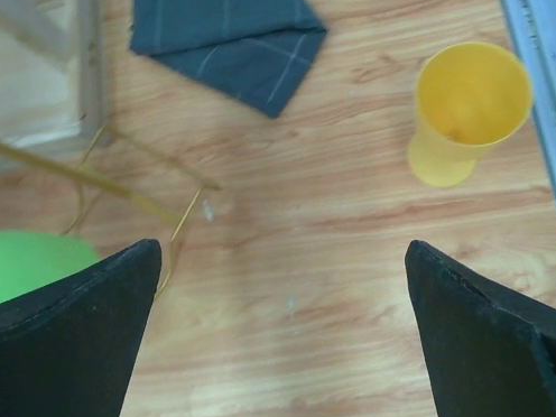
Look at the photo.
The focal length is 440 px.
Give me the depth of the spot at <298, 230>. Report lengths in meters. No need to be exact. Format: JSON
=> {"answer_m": 0.49}
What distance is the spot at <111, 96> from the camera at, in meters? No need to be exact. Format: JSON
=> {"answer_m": 0.58}
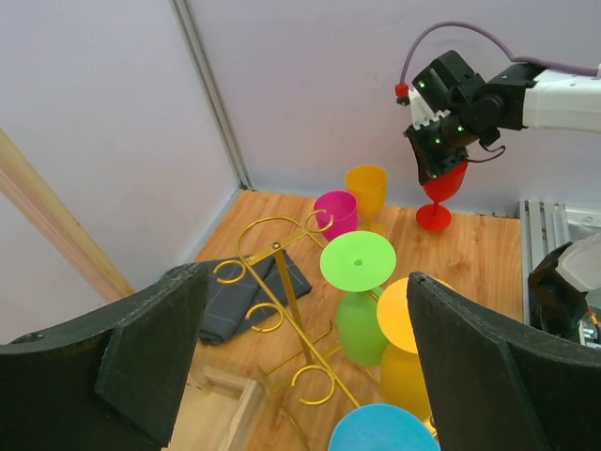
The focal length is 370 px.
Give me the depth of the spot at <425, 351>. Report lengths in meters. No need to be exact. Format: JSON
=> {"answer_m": 0.12}
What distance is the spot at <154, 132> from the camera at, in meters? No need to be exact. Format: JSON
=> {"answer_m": 0.77}
